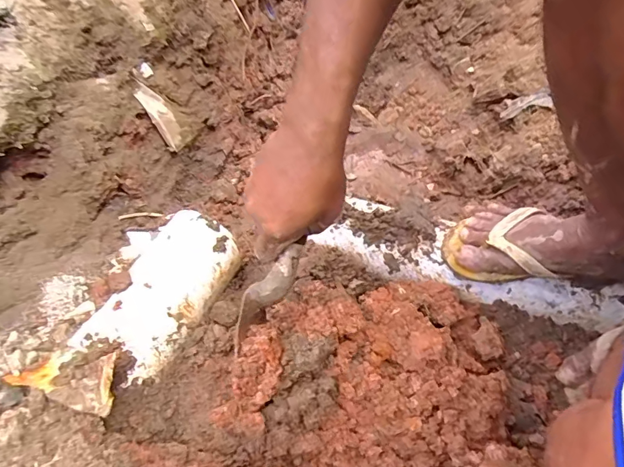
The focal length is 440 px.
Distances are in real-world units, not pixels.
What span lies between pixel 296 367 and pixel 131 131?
412 mm

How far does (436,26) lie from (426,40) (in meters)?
0.033

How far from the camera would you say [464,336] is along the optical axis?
561 mm

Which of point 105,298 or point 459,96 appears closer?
point 105,298

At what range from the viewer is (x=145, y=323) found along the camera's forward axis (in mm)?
473

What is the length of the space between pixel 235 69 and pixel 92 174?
13.34 inches

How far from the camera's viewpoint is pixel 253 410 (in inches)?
14.60

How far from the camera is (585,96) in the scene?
1.129 ft

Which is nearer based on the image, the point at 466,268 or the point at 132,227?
the point at 466,268

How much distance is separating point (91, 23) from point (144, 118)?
0.438 feet

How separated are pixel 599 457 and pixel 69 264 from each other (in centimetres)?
52.4

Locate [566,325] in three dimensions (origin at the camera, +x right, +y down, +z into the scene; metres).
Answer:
(0.332, 0.120, 0.568)

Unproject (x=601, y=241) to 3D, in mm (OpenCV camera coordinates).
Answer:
(323, 9, 487)

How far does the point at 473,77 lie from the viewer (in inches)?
33.93

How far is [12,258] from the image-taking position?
1.545 feet

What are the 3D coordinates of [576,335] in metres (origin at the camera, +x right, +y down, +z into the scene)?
(0.341, 0.132, 0.562)

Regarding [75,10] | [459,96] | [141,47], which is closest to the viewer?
[75,10]

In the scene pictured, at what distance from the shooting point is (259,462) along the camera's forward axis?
1.444ft

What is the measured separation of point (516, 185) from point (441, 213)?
13.0cm

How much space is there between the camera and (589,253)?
1.631 feet

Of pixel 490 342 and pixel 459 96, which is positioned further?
pixel 459 96

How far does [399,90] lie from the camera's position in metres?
0.915

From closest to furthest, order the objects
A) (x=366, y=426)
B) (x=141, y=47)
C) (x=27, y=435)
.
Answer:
(x=27, y=435) < (x=366, y=426) < (x=141, y=47)
